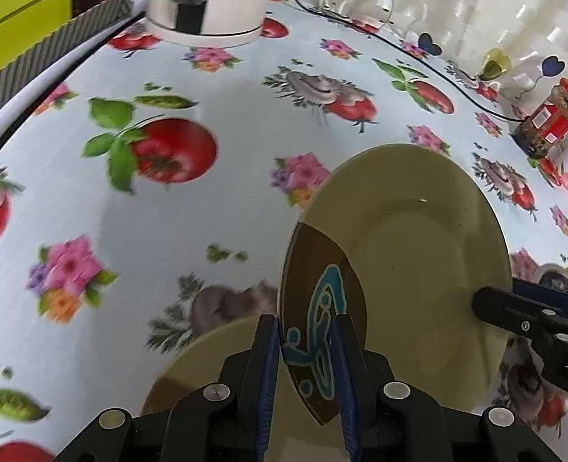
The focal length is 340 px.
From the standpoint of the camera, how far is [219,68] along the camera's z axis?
30.9cm

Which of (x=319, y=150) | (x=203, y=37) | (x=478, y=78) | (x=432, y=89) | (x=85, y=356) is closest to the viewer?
(x=85, y=356)

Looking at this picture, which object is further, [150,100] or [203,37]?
[203,37]

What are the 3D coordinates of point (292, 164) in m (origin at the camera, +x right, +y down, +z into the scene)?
(0.006, -0.052, 0.266)

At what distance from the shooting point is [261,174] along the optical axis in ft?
0.83

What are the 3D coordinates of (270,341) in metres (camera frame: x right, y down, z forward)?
(-0.004, 0.034, 0.103)

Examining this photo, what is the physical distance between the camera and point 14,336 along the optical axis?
148 mm

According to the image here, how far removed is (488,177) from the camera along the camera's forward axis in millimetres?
347

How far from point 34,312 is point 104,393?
0.06 m

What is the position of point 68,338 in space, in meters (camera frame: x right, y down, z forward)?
(-0.122, 0.059, 0.159)

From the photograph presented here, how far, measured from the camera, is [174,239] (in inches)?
8.19

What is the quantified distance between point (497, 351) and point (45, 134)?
0.35 m

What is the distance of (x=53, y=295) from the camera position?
16.8 centimetres

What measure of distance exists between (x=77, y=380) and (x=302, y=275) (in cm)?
13.7

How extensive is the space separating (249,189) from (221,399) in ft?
0.60

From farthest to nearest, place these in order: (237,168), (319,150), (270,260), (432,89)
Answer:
(432,89)
(319,150)
(237,168)
(270,260)

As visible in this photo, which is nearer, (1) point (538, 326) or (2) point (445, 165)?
(1) point (538, 326)

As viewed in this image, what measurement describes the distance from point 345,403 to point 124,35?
0.40 m

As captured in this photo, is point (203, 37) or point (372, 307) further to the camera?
point (203, 37)

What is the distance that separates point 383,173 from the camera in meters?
0.15

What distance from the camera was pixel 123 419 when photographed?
65 millimetres

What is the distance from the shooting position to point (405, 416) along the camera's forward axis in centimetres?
6.5

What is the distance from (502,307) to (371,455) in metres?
0.12
